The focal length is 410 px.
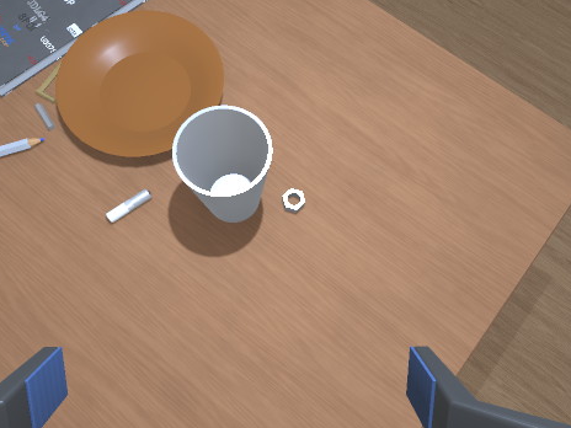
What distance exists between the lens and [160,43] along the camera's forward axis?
43.7cm

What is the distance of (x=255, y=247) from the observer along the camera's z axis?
0.382 m

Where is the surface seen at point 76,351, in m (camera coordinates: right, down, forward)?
(-0.184, 0.121, 0.346)

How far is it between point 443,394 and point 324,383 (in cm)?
27.6

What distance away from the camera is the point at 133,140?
1.307 feet

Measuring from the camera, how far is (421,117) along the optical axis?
1.416 ft

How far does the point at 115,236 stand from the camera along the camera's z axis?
379mm

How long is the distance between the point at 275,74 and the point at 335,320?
0.261m

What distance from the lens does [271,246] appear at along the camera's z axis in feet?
1.257

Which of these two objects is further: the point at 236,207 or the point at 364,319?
the point at 364,319

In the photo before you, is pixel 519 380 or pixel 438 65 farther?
pixel 519 380

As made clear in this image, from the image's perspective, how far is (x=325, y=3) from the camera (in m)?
0.471

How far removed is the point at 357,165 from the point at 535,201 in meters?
0.175

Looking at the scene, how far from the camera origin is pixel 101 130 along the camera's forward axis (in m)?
0.399

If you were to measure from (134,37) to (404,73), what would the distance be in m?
0.288

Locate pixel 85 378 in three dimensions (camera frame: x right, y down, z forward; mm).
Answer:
(-173, 142, 340)

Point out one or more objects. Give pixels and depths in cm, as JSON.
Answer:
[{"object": "plate", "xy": [137, 81], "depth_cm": 42.6}, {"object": "nut", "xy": [298, 196], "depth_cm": 39.3}, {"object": "battery", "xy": [128, 206], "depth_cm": 37.9}, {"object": "cup", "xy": [224, 160], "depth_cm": 37.5}, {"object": "hex key", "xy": [46, 85], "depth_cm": 42.2}]

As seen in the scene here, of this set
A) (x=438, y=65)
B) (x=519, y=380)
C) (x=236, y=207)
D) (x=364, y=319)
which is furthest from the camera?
(x=519, y=380)
